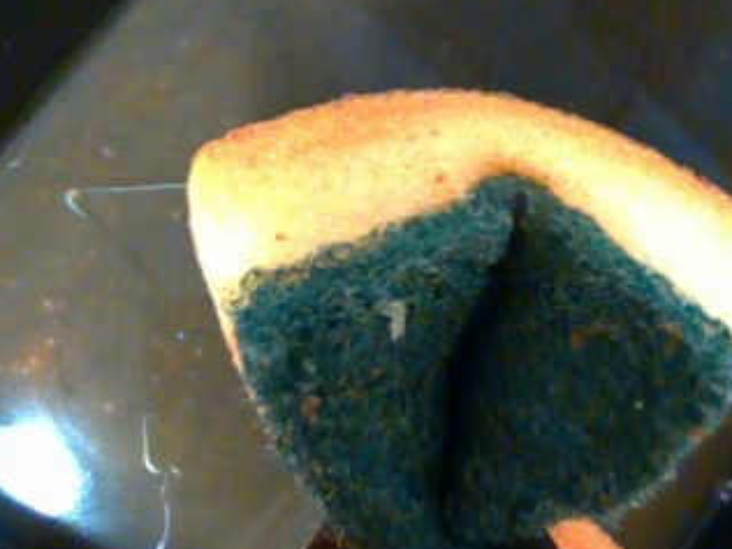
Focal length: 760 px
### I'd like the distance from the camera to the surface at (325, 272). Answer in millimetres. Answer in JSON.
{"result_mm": 63}

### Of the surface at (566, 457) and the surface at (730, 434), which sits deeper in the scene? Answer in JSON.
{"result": "surface at (730, 434)"}

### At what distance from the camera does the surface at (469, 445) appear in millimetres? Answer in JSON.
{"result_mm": 71}

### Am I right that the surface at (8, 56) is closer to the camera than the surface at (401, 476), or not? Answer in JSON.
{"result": false}

